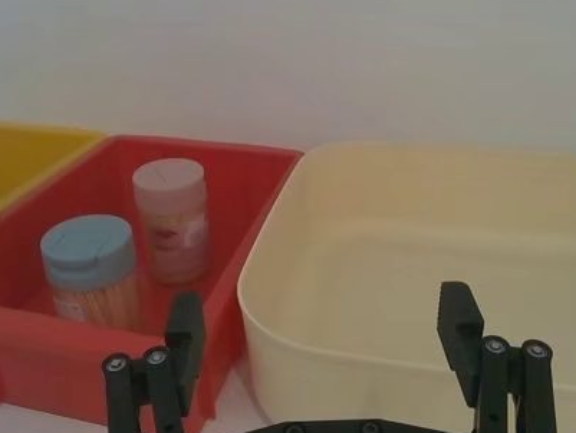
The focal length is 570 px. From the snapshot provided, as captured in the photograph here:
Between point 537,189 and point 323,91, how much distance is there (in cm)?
20.1

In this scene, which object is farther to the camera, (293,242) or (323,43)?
(323,43)

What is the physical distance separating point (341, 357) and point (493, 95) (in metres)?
0.32

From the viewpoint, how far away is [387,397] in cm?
25.3

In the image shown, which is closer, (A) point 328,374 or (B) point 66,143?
(A) point 328,374

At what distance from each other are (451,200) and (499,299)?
3.78 inches

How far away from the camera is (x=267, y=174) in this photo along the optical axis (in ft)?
1.54

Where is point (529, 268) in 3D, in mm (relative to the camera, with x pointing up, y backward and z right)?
(-40, -442, 188)

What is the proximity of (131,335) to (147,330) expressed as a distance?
0.334ft

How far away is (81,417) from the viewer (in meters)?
0.32

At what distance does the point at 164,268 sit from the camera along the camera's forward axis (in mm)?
412

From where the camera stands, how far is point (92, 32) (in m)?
0.54

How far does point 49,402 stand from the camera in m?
0.32

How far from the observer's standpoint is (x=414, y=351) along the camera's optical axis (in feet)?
1.20

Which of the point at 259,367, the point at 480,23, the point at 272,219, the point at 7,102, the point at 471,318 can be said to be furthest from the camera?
the point at 7,102

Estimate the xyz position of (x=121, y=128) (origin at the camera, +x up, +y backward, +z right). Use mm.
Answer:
(91, -581, -172)

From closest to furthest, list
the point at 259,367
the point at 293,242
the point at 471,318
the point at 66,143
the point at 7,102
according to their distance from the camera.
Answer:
the point at 471,318 → the point at 259,367 → the point at 293,242 → the point at 66,143 → the point at 7,102

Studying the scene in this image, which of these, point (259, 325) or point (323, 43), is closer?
point (259, 325)

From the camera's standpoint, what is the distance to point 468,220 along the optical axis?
18.67 inches

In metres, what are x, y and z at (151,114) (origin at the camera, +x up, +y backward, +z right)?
(0.103, -0.564, -0.137)

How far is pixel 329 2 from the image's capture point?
18.58 inches

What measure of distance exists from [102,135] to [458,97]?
1.032ft

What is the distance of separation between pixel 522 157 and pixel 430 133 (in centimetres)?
8.9
